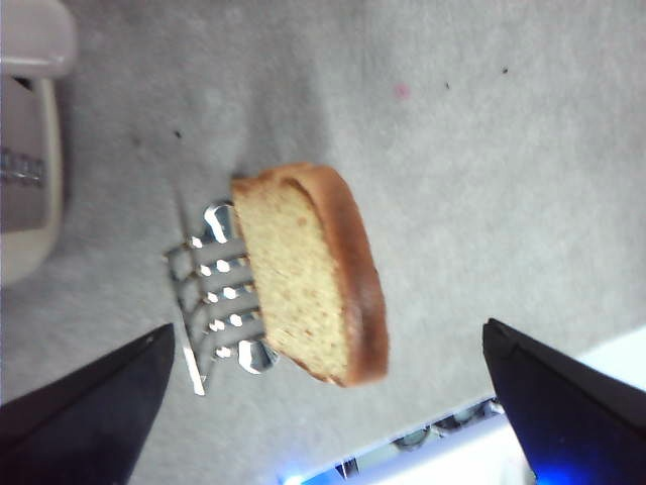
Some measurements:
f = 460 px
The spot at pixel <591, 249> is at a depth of 15.8 inches.
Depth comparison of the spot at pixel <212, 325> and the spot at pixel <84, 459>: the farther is the spot at pixel <212, 325>.
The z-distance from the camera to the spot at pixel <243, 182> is 11.1 inches.
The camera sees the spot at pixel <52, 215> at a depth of 9.7 inches.
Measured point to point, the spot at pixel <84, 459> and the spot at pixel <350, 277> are 4.3 inches apart.
